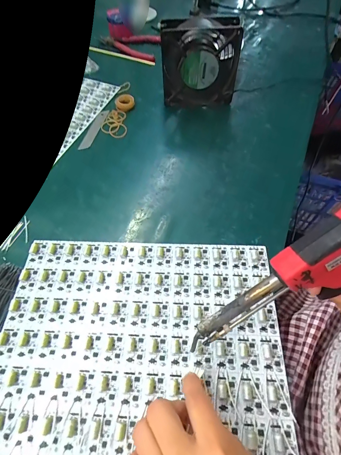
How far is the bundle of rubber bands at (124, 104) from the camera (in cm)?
48.9
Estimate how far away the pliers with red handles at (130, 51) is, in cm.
58.9
